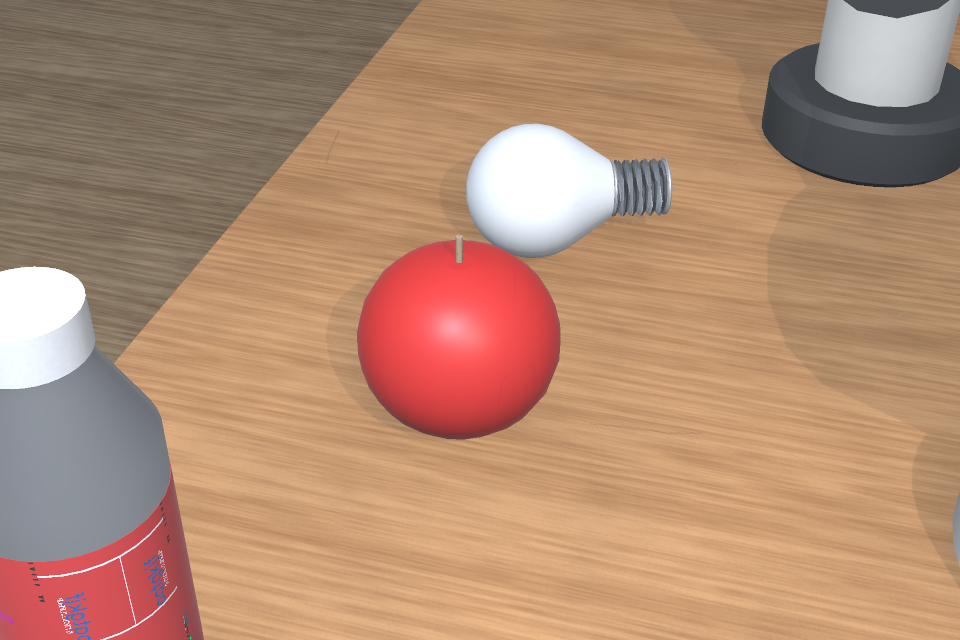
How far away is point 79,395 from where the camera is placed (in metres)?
0.28

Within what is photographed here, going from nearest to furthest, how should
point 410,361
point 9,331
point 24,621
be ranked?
point 9,331 → point 24,621 → point 410,361

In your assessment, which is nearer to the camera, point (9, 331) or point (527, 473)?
point (9, 331)

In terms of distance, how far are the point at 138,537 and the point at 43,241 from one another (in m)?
1.81

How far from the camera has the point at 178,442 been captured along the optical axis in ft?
1.47

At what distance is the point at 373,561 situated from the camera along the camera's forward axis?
15.81 inches

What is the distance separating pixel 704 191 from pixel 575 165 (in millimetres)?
109

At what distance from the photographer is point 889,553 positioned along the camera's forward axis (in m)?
0.41

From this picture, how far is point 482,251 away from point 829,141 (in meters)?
0.25

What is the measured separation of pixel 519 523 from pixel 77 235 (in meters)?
1.73

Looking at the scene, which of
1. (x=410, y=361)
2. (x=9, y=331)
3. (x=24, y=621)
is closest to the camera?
(x=9, y=331)

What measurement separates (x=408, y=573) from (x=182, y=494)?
0.09 meters

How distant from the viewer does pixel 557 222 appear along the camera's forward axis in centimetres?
51.6

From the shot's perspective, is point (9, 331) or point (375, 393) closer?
point (9, 331)

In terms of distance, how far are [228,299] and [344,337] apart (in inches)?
2.30

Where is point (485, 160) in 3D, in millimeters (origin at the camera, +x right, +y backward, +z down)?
(2, -521, -69)

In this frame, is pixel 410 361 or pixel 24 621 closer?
pixel 24 621

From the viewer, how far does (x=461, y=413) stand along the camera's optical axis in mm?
416

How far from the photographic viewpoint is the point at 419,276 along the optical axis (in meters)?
0.42

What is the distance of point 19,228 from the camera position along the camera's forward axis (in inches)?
79.29

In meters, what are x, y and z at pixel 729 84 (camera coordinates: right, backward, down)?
(0.144, -0.697, -0.136)

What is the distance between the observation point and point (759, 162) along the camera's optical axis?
0.62 meters

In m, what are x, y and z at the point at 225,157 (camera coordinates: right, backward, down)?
(-0.466, -2.217, -0.298)
